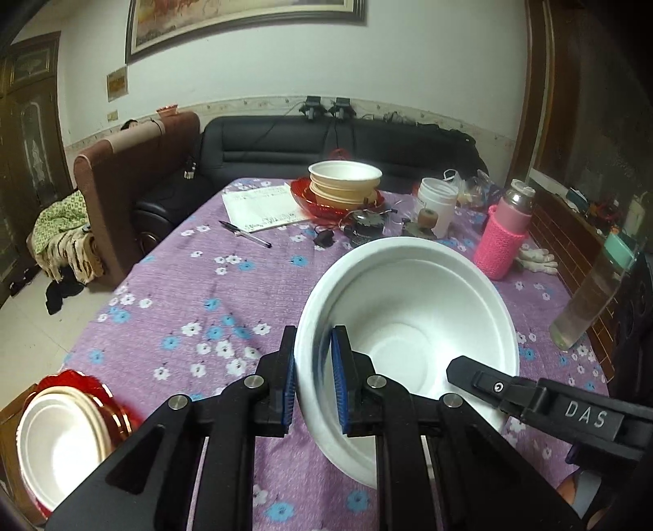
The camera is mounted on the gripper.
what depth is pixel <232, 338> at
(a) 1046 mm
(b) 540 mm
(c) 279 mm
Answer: (c) 279 mm
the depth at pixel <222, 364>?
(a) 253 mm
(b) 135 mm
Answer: (a) 253 mm
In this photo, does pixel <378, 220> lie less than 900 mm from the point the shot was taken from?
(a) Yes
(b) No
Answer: (a) Yes
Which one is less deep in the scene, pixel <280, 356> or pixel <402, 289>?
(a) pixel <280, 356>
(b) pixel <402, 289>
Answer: (a) pixel <280, 356>
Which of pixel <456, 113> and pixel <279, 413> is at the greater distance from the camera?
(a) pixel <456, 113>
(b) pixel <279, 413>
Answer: (a) pixel <456, 113>
